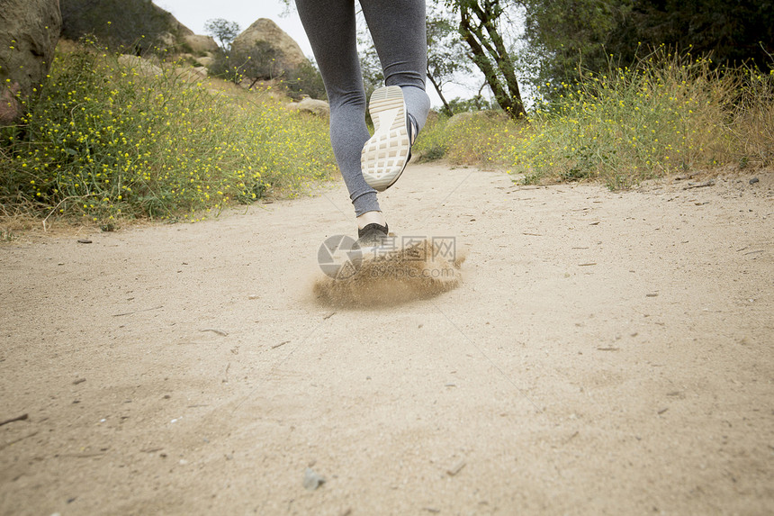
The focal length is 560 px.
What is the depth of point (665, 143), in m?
1.984
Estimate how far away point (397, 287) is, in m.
1.360
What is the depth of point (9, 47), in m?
1.908
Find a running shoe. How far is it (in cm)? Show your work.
Position in the image: (387, 139)
Endpoints: (381, 191), (392, 86)
Size in the image = √((392 − 381)² + (191 − 86)²) = 106 px
Actual size ≈ 25.0 cm
Distance from the camera = focal length × actual size ÷ size in the image = 560 × 25.0 ÷ 106 = 132.1 cm
